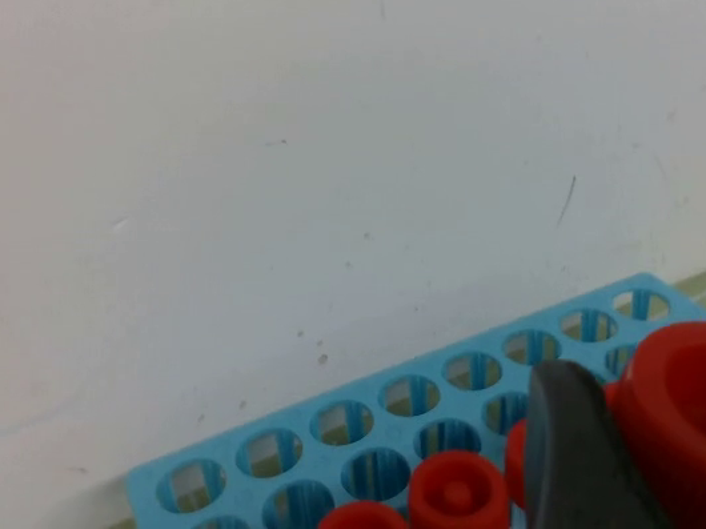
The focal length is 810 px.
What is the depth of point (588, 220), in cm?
44.0
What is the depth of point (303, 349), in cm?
39.6
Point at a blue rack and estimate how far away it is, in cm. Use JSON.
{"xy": [255, 475], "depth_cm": 35.1}
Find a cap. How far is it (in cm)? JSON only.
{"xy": [456, 492], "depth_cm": 24.2}
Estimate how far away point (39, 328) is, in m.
0.333
